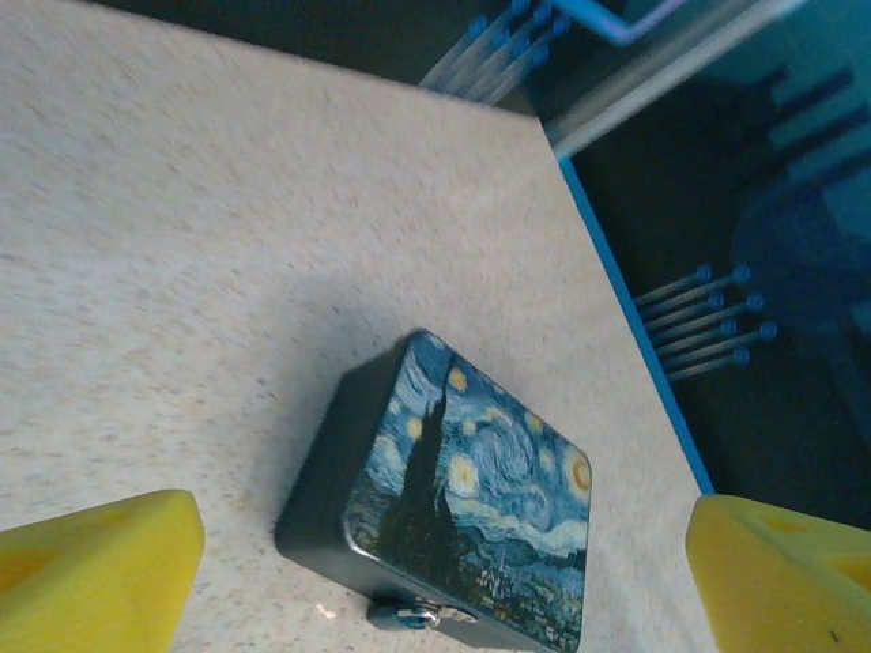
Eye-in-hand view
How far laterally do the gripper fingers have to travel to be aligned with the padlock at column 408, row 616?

1.8cm left.

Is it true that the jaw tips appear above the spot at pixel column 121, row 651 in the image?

Yes.

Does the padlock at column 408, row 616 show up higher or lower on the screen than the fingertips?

Lower.

